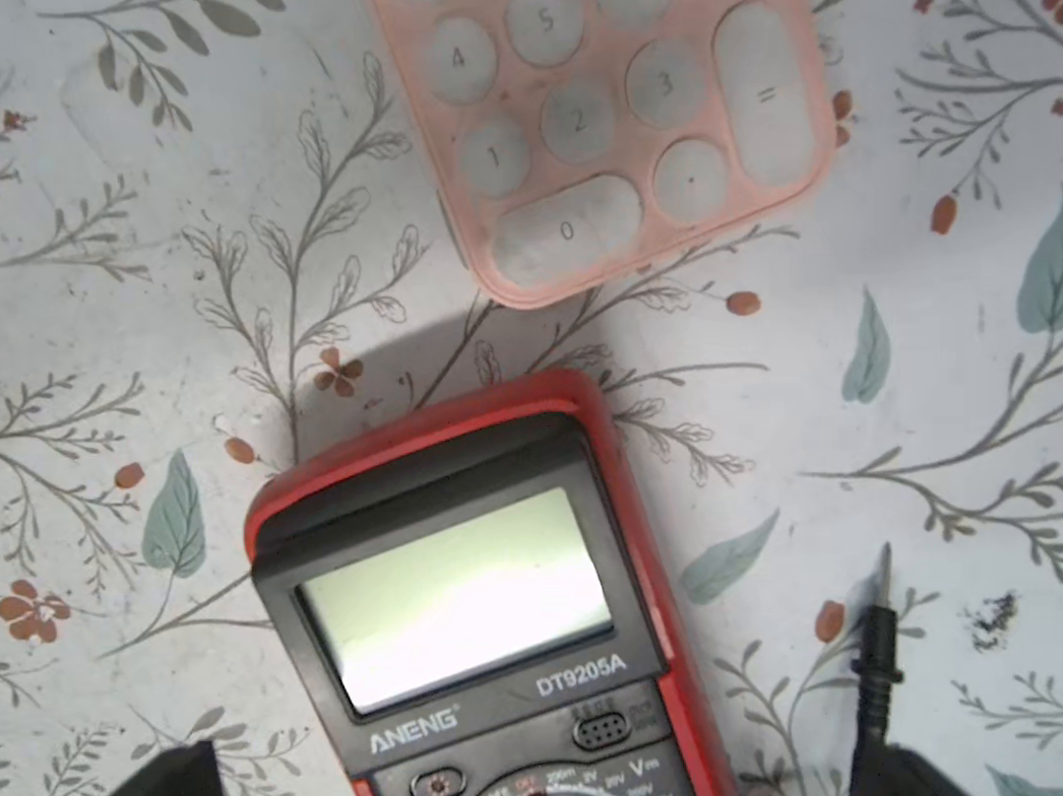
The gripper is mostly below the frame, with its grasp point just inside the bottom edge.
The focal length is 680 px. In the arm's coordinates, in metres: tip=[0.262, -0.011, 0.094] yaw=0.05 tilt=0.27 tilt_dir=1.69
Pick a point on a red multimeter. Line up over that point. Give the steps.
Red multimeter: pixel (452, 601)
Going straight down, the gripper lands at: (554, 601)
Error right in the image ≈ -0.022 m
Error up in the image ≈ 0.000 m
Image right, in the arm's axes = (cos(yaw), sin(yaw)) = (cos(0.05), sin(0.05)) = (0.999, 0.050)
Image up, in the arm's axes = (-sin(yaw), cos(yaw)) = (-0.050, 0.999)
Move = error right × image right + error up × image up = -0.022 × (0.999, 0.050) + 0.000 × (-0.050, 0.999) = (-0.022, -0.001) m
Goal = tip + move = (0.262, -0.011) + (-0.022, -0.001) = (0.240, -0.012) m
Length of the move = √((-0.022)² + (-0.001)²) = 0.022 m
Already lined up (within 0.02 m)? 0.022 ≥ 0.02, so no
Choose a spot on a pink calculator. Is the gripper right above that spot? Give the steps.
Pink calculator: pixel (602, 44)
Going straight down, the gripper lands at: (554, 601)
Error right in the image ≈ 0.010 m
Error up in the image ≈ 0.112 m
Image right, in the arm's axes = (cos(yaw), sin(yaw)) = (cos(0.05), sin(0.05)) = (0.999, 0.050)
Image up, in the arm's axes = (-sin(yaw), cos(yaw)) = (-0.050, 0.999)
Move = error right × image right + error up × image up = 0.010 × (0.999, 0.050) + 0.112 × (-0.050, 0.999) = (0.004, 0.112) m
Goal = tip + move = (0.262, -0.011) + (0.004, 0.112) = (0.266, 0.101) m
Length of the move = √(0.004² + 0.112²) = 0.112 m
Lined up (within 0.02 m)? 0.112 ≥ 0.02, so no
